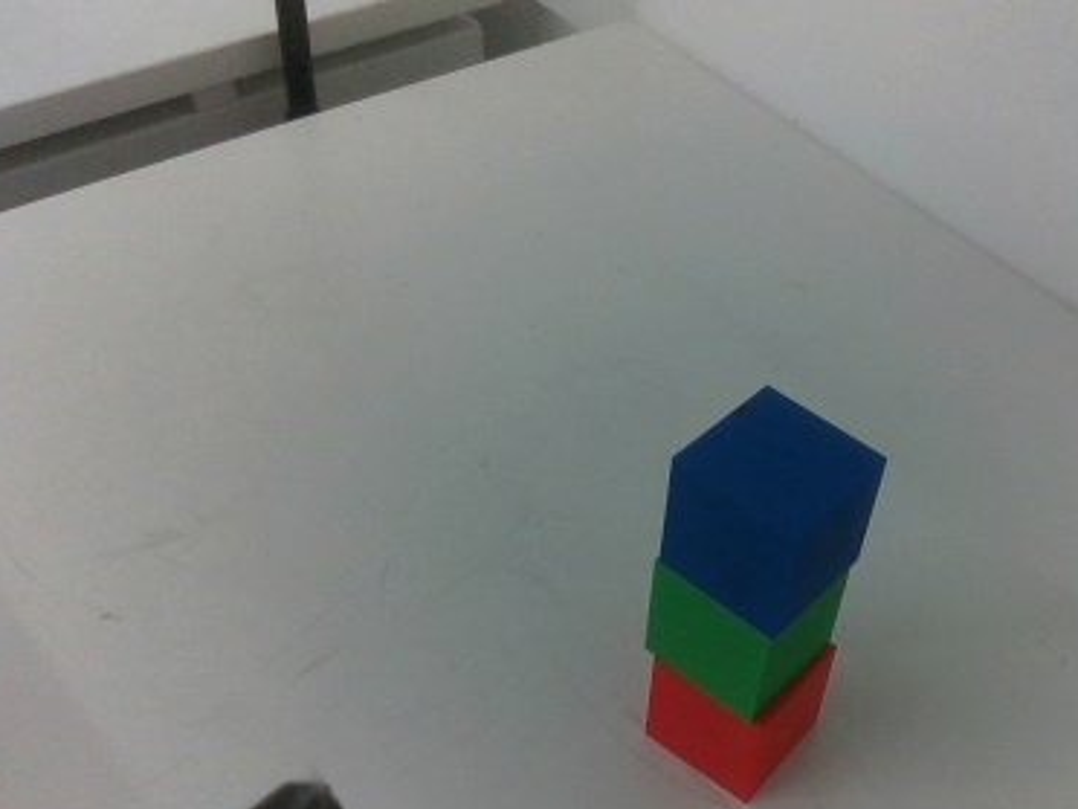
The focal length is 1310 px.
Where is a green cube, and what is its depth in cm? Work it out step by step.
Position in the image: (740, 665)
Edges: (647, 637), (820, 648)
Apparent span = √((820 - 647)² + (648 - 637)²) = 173 px
Actual span ≈ 6.3 cm
Depth = focal length · actual span / apparent span = 1310 · 6.3 / 173 = 47.7 cm
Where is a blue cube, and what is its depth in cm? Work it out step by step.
Position in the image: (775, 479)
Edges: (709, 592), (823, 421)
Apparent span = √((823 - 709)² + (592 - 421)²) = 206 px
Actual span ≈ 6.8 cm
Depth = focal length · actual span / apparent span = 1310 · 6.8 / 206 = 43.2 cm
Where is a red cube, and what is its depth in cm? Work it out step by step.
Position in the image: (734, 749)
Edges: (650, 734), (815, 721)
Apparent span = √((815 - 650)² + (734 - 721)²) = 166 px
Actual span ≈ 6.4 cm
Depth = focal length · actual span / apparent span = 1310 · 6.4 / 166 = 50.5 cm
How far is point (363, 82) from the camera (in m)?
0.955
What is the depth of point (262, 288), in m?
0.675
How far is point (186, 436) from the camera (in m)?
0.595
